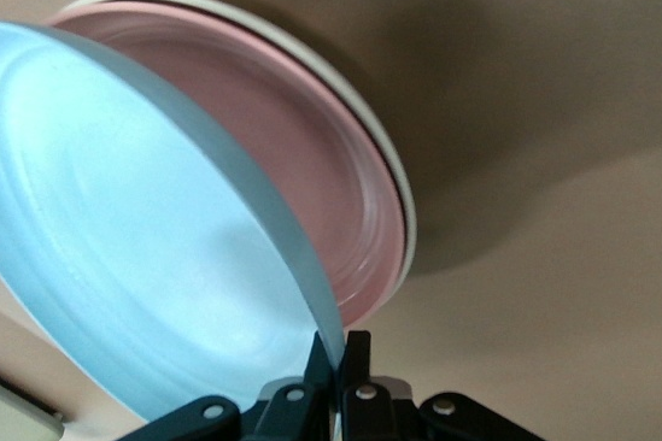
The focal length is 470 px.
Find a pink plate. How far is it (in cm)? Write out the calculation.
Location: (321, 158)
Endpoints: (136, 1), (400, 271)
Apparent span = √((400 − 136)² + (271 − 1)²) = 378 px
Real span ≈ 14.2 cm
Distance = focal length × real span / apparent span = 470 × 14.2 / 378 = 17.7 cm
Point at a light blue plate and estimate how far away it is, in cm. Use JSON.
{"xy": [145, 241], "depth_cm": 18.0}
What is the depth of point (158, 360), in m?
0.202
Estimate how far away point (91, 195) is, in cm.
17.5
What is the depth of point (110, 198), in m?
0.173
